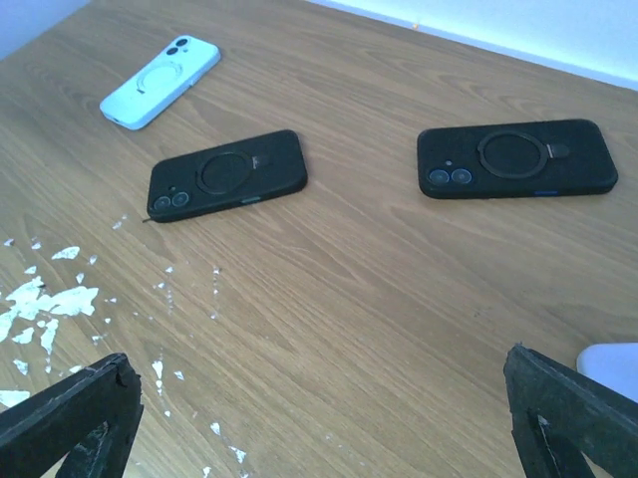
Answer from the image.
Please report the distance between the lens and pixel (x=168, y=37).
(A) 53.6 cm
(B) 95.9 cm
(A)
Depth to pixel (x=133, y=72), please.
(A) 11.2 cm
(B) 23.8 cm
(C) 50.7 cm
(C)
Determine whether pixel (x=276, y=321) is positioned at a distance of less than 40 cm from the camera.
(A) Yes
(B) No
(A)
Tell me if pixel (x=542, y=29) is farther away than pixel (x=366, y=322).
(A) Yes
(B) No
(A)
